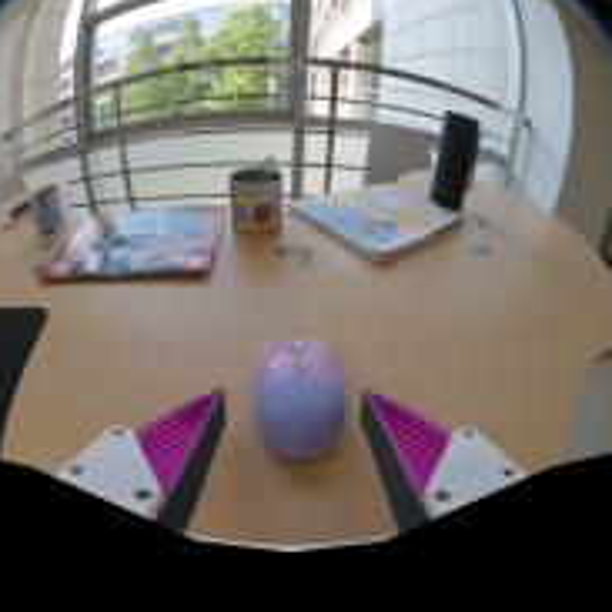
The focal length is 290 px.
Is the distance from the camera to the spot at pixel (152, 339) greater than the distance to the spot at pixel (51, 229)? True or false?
false
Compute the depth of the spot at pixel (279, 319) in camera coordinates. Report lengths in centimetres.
around 28.3 cm
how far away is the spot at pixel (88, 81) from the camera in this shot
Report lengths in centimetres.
around 105.7 cm
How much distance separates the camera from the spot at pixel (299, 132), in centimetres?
around 146.8 cm
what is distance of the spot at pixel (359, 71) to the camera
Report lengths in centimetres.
around 120.1 cm
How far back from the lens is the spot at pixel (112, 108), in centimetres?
around 123.0 cm
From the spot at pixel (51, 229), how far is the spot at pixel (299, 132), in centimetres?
around 145.5 cm
